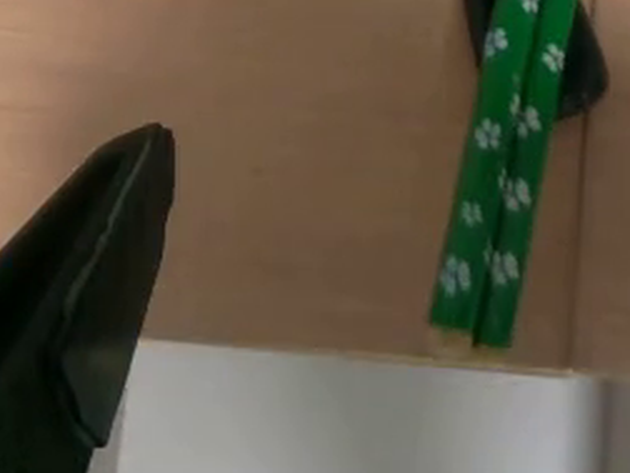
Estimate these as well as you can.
Checking: how far is the spot at (x=246, y=421) from the spot at (x=426, y=83), in inches? Round it. Digits only.
17
How far is the spot at (x=216, y=401) located from the spot at (x=351, y=191), in inches? Round it. Digits only.
17
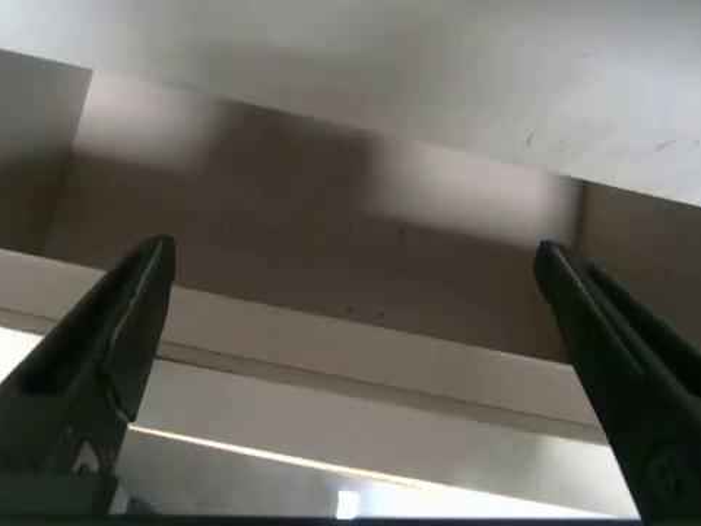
Checking: how far is the bare drawer at pixel (x=326, y=249) from the spot at (x=408, y=275), in inches? Round it. Digits only.
2
How far is the spot at (x=232, y=219) located from the spot at (x=35, y=152), in inches? Round it. Digits only.
5
